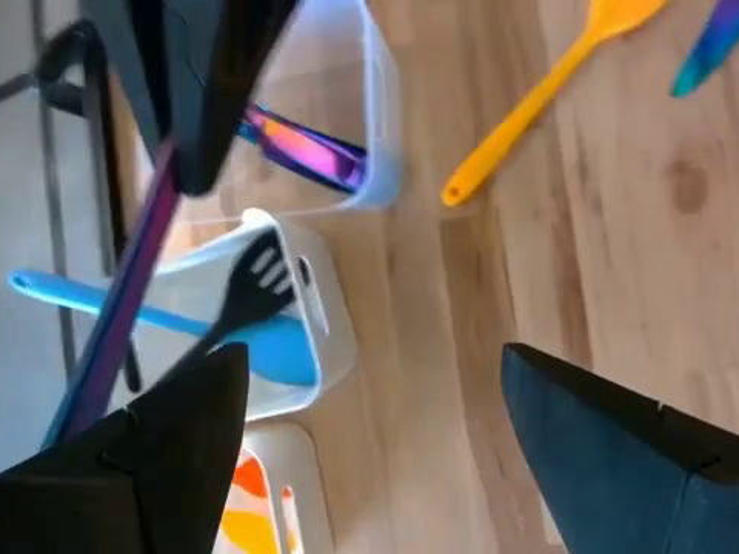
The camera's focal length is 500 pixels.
Find the distance between the black slotted turner seen at x=253, y=285 and the camera. Use mm.
385 millimeters.

How far off is the light blue spatula seen at x=276, y=347 from the black slotted turner seen at x=253, y=285 (mm)?
52 millimeters.

Now find how far the point at x=471, y=211 is from the purple utensil seen at x=297, y=146. Use mm.
134 millimeters.

How far apart, point to point, are the point at x=471, y=213 and the point at x=177, y=85 (mm)?
265 millimeters.

Tell me the distance from the viewpoint to the purple utensil seen at x=297, y=146. Use mm.
357 millimeters.

Estimate the distance between the camera and the light blue spatula seen at x=276, y=347. Use mm.
388 millimeters.

Roughly how far is the point at x=230, y=317 from the point at x=407, y=145 in the actual scene (mm)?
193 millimeters.

Please give distance of the point at x=333, y=166 from the point at x=494, y=459. Use mm.
239 millimeters.

